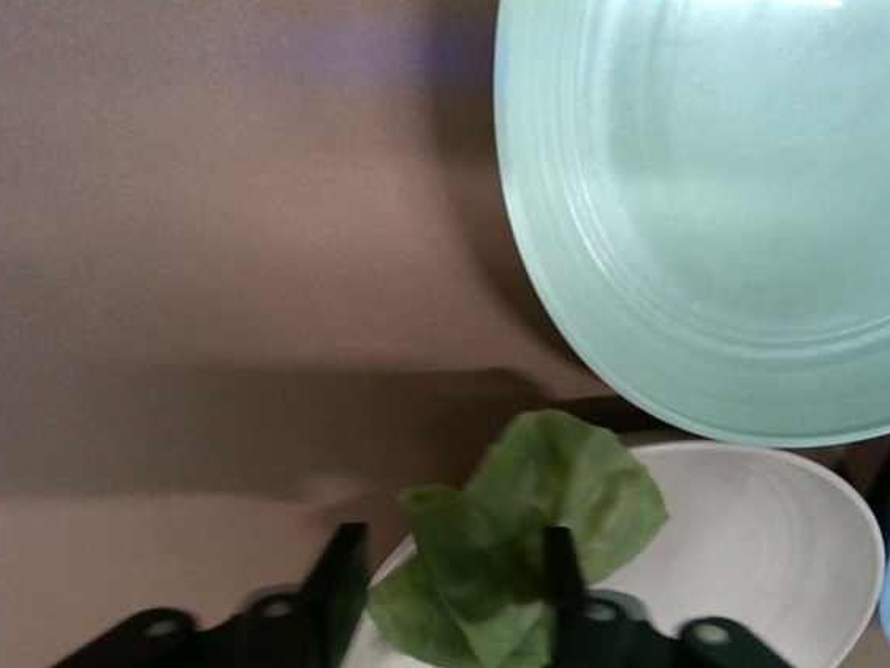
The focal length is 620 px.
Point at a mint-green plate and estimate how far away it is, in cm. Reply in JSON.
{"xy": [746, 144], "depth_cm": 14.7}
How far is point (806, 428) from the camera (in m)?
0.18
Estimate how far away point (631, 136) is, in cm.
13.9
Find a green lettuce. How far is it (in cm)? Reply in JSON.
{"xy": [461, 607], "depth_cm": 14.0}
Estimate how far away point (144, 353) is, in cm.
15.8
